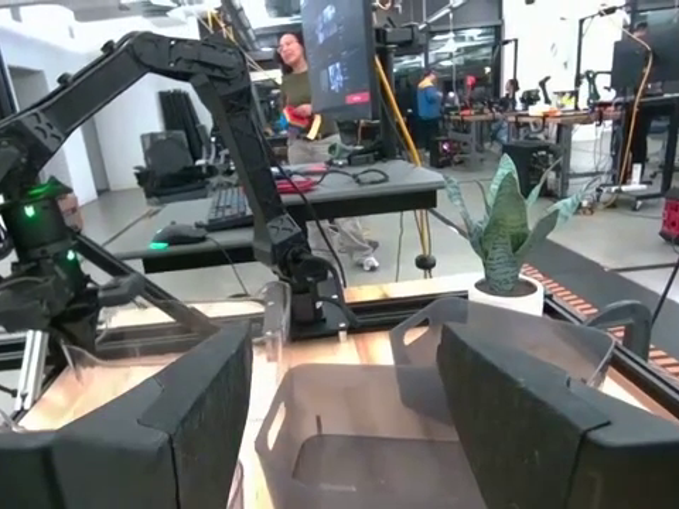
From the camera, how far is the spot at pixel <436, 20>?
The estimated depth of the spot at pixel <436, 20> from the camera is 506.8 centimetres.

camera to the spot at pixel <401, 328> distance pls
Measured from the camera, the spot at pixel <401, 328> is 53.7 centimetres away.

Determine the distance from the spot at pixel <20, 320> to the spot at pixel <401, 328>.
The estimated distance from the spot at pixel <401, 328> to the spot at pixel <20, 320> is 41.3 centimetres.

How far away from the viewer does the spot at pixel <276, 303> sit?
In camera coordinates, the spot at pixel <276, 303> has a depth of 74.5 centimetres.

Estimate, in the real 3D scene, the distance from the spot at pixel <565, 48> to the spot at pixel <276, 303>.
The direct distance between the spot at pixel <565, 48> and the spot at pixel <276, 303> works out to 512.2 centimetres.

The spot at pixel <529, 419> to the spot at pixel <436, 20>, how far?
The segment joining the spot at pixel <529, 419> and the spot at pixel <436, 20> has a length of 571.8 centimetres.

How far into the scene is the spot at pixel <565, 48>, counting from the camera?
The distance from the camera to the spot at pixel <565, 48> comes out to 474.3 centimetres.

